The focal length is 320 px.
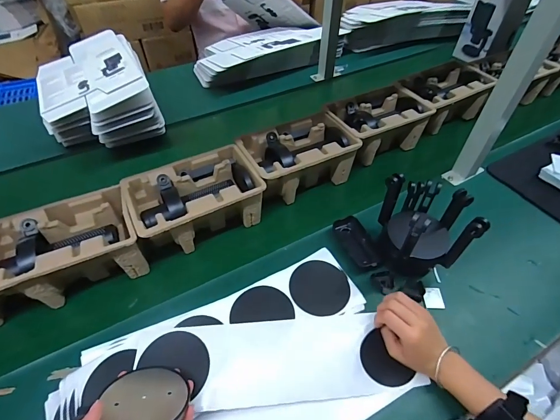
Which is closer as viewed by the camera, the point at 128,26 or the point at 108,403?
the point at 108,403

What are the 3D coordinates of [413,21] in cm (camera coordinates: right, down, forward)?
(49.3, -69.6, 117.4)

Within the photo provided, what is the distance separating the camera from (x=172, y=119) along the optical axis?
883 millimetres

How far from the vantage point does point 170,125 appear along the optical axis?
2.893 ft

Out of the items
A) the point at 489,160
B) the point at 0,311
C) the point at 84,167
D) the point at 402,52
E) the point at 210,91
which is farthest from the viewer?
the point at 402,52

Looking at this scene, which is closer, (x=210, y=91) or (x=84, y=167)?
(x=84, y=167)

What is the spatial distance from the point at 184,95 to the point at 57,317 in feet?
2.246

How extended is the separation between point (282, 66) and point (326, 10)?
214 mm

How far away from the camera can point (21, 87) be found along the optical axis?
4.041ft

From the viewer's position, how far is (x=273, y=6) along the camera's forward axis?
120.0cm

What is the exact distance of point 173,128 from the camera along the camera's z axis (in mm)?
889

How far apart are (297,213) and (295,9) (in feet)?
2.976

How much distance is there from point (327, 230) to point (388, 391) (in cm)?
27.8

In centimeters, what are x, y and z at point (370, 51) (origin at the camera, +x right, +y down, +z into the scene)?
(33.4, -58.7, 117.8)

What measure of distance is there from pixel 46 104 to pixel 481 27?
1.339m

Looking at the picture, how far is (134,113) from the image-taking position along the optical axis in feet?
2.542

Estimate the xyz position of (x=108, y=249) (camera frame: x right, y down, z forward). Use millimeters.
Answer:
(-260, 59, 482)

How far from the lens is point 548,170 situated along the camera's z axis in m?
0.698

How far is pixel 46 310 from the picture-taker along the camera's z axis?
0.533 metres

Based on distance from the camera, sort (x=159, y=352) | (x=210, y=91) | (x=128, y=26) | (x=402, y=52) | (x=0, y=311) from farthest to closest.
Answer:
(x=128, y=26), (x=402, y=52), (x=210, y=91), (x=0, y=311), (x=159, y=352)

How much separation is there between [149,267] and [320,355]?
1.090 feet

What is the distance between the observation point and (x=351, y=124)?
76.0 cm
